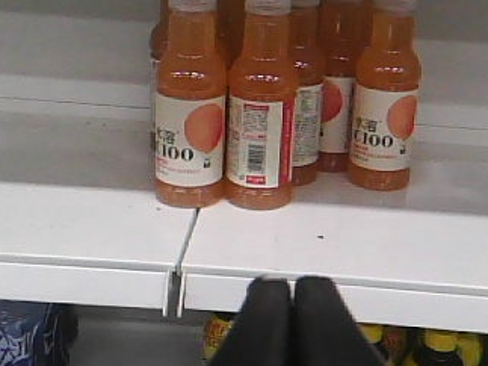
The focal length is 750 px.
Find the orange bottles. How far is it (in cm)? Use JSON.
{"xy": [262, 94], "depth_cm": 64.4}
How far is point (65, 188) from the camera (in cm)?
70.2
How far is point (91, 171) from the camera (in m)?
0.738
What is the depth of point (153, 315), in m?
1.001
